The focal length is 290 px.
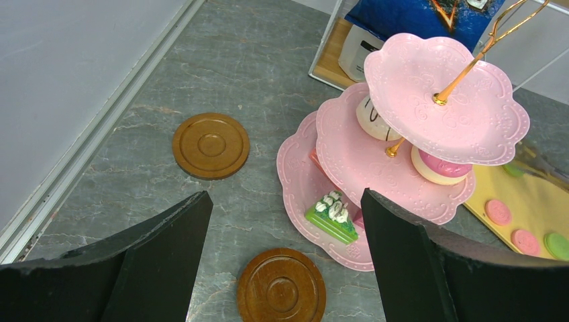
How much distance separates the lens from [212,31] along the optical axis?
0.54 meters

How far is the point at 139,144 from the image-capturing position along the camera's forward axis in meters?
0.41

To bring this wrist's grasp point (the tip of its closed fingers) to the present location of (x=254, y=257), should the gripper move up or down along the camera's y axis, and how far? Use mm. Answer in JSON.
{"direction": "down", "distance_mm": 100}

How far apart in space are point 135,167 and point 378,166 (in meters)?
0.32

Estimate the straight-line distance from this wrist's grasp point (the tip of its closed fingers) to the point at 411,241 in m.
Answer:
0.07

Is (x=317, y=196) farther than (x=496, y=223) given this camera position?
No

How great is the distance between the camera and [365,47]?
0.48 metres

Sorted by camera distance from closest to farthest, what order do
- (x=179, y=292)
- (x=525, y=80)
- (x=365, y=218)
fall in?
(x=179, y=292) < (x=365, y=218) < (x=525, y=80)

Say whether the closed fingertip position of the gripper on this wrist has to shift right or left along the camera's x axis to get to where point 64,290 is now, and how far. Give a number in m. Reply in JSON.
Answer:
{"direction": "left", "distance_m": 0.038}

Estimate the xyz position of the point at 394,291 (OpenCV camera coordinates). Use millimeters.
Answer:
(39, 48, 106)

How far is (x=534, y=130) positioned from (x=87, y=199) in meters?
0.82

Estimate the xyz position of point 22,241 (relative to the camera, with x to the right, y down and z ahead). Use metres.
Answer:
(-0.320, 0.096, 0.344)

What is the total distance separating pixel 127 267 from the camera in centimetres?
6.9

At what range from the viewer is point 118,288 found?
0.07 metres

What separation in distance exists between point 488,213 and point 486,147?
0.28 metres

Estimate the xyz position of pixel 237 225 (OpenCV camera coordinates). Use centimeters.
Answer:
(-6.9, 8.5, 38.4)

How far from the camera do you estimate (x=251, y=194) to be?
1.341ft

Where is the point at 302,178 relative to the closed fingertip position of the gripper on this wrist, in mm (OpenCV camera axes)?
(21, 7, 278)

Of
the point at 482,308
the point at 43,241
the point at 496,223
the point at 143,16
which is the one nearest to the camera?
the point at 482,308

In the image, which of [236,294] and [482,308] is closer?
[482,308]

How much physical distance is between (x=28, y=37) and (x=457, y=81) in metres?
0.45

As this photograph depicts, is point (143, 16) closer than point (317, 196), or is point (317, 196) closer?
point (317, 196)

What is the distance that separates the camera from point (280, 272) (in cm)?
36.0

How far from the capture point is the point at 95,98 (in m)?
0.45

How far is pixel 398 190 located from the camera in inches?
13.24

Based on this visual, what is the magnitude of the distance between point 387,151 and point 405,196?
0.06 metres

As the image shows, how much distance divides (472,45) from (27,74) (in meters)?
0.54
